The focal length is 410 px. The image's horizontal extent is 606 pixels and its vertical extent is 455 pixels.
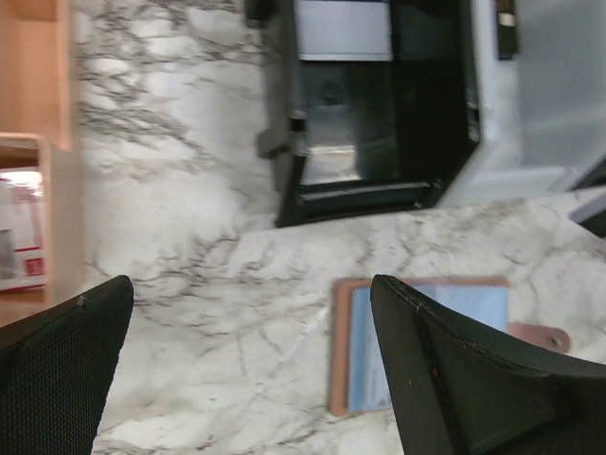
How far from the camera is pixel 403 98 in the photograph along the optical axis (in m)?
0.304

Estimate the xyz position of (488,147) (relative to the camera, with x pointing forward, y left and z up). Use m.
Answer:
(0.259, -0.112, 0.049)

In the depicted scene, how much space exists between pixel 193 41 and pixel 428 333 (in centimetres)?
24.6

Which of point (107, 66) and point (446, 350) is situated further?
point (107, 66)

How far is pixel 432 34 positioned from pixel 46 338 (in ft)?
0.900

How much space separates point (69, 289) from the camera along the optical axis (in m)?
0.199

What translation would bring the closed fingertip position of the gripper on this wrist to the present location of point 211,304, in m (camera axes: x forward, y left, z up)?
(0.133, 0.045, -0.033)

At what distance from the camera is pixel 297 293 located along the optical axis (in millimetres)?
302

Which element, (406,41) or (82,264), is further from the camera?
(406,41)

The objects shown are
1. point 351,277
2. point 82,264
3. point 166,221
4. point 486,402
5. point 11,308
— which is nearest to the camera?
point 486,402

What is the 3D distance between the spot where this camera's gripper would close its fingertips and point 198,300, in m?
0.143

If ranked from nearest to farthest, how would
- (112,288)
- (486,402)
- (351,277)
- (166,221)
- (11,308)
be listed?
(486,402) → (112,288) → (11,308) → (166,221) → (351,277)

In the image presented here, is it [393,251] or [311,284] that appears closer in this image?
[311,284]

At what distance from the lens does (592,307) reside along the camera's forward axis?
40.3 cm

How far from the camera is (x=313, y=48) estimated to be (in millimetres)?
286

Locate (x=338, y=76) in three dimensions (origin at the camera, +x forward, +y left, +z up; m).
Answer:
(0.300, -0.025, 0.109)

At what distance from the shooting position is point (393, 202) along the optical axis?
0.283 m

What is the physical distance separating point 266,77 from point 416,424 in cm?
24.2

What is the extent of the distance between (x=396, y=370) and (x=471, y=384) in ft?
0.151

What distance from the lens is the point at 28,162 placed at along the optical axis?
0.223 meters

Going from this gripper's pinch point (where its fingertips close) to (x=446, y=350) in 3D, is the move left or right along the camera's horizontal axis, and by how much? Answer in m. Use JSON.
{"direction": "right", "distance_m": 0.050}

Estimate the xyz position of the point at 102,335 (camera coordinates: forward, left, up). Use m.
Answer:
(0.116, 0.059, -0.032)

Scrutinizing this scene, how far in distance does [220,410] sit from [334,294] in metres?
0.118

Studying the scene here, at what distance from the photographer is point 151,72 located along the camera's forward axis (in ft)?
0.850

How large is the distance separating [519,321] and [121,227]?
13.35 inches

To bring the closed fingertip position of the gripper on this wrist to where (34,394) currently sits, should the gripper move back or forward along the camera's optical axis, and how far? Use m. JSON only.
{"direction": "back", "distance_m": 0.067}

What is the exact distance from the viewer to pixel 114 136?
0.832 feet
